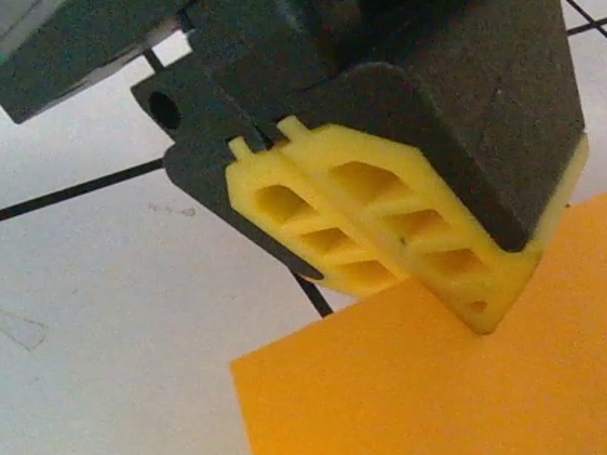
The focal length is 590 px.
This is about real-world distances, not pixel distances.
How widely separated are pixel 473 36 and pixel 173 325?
0.110m

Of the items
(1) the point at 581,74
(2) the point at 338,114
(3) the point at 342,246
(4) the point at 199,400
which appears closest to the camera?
(2) the point at 338,114

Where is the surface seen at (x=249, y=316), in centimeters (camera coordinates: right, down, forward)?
(-1.5, 2.4, 16.0)

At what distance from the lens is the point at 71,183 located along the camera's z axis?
0.178 meters

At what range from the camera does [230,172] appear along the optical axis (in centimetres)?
9.5

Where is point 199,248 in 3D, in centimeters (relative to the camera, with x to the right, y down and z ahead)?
(-2.9, 0.6, 17.1)

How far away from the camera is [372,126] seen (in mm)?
73

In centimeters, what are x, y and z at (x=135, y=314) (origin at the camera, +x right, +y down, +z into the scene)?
(-4.4, 2.3, 15.6)

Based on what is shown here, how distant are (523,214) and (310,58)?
38mm

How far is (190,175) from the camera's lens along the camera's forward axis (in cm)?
10.1

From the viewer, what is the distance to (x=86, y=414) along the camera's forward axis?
0.459 ft

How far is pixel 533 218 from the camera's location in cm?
8.4

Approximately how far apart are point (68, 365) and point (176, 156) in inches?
2.94

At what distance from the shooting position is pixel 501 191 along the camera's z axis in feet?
0.254

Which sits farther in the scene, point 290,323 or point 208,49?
point 290,323

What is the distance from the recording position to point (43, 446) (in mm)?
134

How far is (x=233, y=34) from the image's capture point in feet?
0.231

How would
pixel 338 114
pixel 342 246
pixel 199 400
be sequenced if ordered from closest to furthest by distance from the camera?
pixel 338 114, pixel 342 246, pixel 199 400

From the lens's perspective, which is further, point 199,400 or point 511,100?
point 199,400

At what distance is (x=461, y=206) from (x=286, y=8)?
0.116 feet

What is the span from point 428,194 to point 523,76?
0.024m

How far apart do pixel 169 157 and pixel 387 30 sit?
0.044 m

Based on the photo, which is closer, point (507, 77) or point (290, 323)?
point (507, 77)
